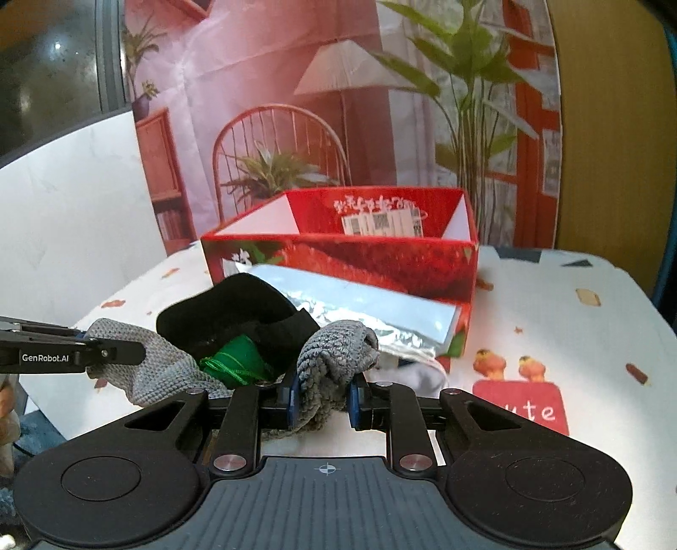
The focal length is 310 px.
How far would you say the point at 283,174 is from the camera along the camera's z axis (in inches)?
32.12

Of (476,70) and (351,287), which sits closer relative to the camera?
(351,287)

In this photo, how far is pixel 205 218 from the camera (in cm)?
99.1

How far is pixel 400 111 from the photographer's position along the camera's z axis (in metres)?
0.63

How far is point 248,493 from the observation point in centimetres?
4.8

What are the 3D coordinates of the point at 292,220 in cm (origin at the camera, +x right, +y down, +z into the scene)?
(-6.0, -14.0, 57.4)

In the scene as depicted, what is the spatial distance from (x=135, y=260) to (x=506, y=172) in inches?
55.67

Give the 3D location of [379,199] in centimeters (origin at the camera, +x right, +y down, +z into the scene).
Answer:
(9.0, -15.9, 50.2)

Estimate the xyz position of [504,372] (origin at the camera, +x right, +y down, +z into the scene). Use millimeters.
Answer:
(192, 82, 293)

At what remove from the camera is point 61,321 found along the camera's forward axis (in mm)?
1009

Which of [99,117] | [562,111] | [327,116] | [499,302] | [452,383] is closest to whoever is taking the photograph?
[452,383]

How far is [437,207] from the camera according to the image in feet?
1.54

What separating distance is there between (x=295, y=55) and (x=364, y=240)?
0.65 meters

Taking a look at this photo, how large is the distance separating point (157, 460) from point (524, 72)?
81.1 cm

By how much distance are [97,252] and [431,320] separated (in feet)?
4.56

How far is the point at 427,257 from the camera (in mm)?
280

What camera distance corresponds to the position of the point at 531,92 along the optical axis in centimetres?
47.4

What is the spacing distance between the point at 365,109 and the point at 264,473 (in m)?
0.77

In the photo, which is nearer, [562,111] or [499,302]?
[499,302]

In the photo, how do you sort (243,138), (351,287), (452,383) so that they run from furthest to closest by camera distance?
(243,138)
(452,383)
(351,287)

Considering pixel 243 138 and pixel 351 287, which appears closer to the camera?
pixel 351 287

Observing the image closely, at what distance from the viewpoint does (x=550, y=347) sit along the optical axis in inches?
12.05

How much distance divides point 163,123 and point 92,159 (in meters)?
0.45
